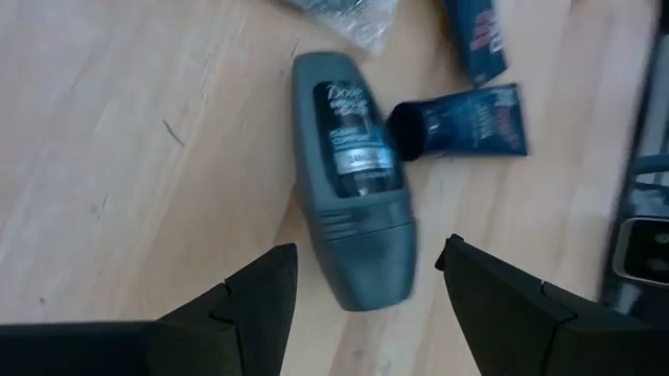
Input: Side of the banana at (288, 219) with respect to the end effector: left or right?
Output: I don't see the banana anywhere in the frame.
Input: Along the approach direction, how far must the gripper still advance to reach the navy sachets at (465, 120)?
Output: Roughly 0.075 m ahead of the tips.
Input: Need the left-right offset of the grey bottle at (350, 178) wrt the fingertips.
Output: That's 0.005 m to the left.
